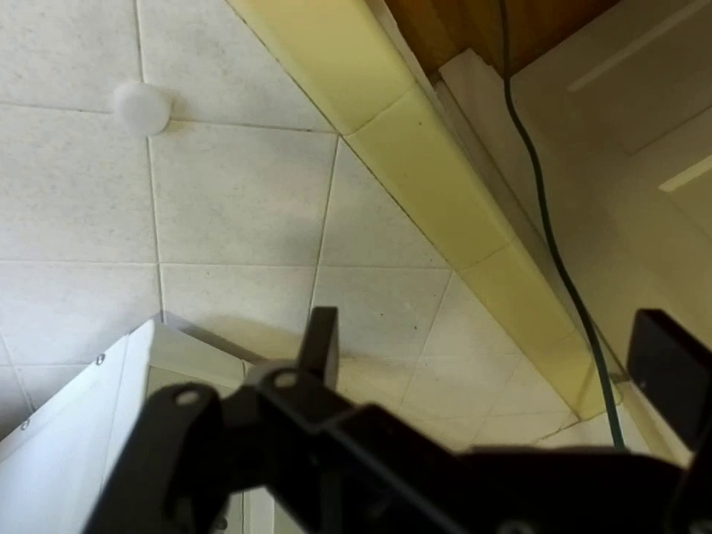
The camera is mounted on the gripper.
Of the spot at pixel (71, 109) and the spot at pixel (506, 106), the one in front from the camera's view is the spot at pixel (71, 109).
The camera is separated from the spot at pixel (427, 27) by 44.8 inches.
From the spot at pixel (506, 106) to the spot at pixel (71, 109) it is 36.6 inches.
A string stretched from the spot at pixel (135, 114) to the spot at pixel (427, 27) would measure 38.2 inches.
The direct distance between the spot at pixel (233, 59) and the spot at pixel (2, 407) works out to 13.9 inches.
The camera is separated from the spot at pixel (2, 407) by 17.9 inches.
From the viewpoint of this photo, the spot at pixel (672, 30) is 42.1 inches away.
